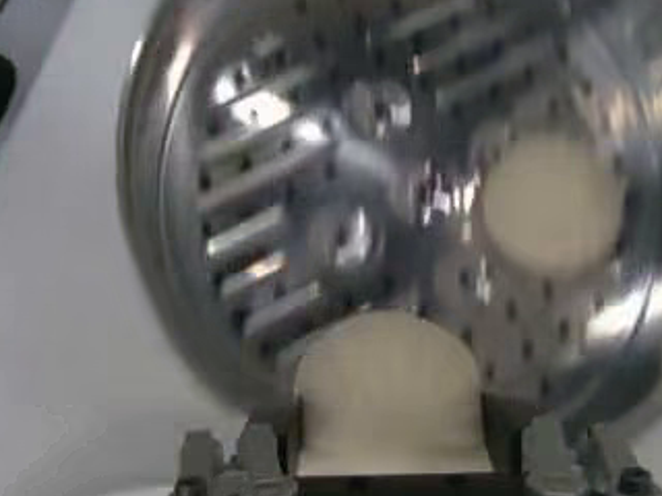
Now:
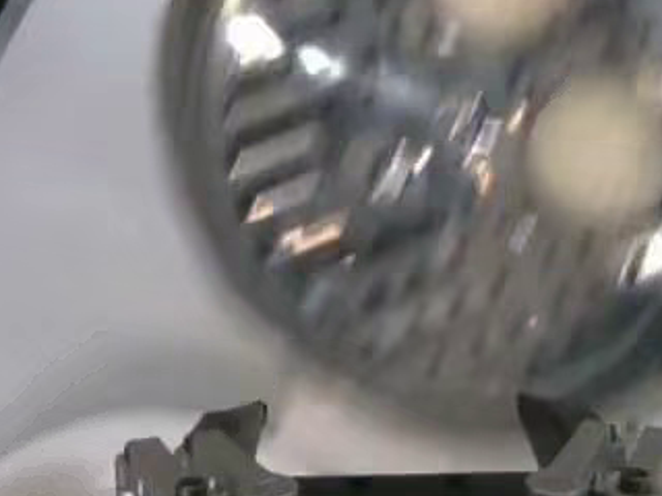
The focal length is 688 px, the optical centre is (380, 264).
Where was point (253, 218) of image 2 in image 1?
[228, 291]
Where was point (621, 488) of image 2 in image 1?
on the gripper
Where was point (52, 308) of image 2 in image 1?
[52, 392]
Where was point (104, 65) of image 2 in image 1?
[90, 160]
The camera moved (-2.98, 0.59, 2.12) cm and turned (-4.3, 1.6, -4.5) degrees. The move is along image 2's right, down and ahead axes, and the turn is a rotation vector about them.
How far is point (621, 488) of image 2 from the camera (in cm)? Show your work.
Match in image 1: it moves with the camera, so can't triangulate
Depth by eye ≈ 15.3 cm
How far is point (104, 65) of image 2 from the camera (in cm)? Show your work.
Match in image 1: (90, 160)
Lens distortion: small
Without the rotation = (90, 160) rotated by (4.3, -1.6, 4.5) degrees = (74, 81)
Shift in x = 74 - 104 = -30 px
Pixels from centre = 74 - 380 = -306 px
Depth = (focal length * move right - pixels from centre * move ahead) / shift = (688 * (-2.98) - (-306) * 2.12) / (-30) = (-2050.24 - (-648.72)) / (-30) = -1401.52 / (-30) = 46.7 cm
